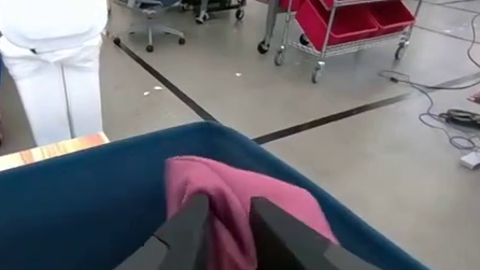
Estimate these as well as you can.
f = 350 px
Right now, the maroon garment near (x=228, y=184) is 8 millimetres from the gripper tips.
